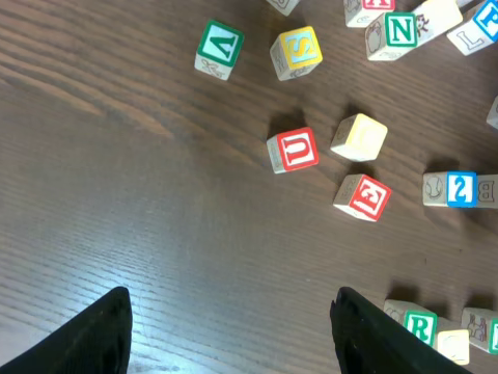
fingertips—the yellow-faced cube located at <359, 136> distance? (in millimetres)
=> Around 221 mm
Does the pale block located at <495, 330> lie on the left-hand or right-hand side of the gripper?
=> Right
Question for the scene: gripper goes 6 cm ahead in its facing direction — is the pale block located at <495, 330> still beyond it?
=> Yes
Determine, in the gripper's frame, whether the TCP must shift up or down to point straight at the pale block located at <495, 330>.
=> Down
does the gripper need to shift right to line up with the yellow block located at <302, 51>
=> Yes
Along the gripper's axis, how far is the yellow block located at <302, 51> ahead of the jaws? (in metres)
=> Around 0.218 m
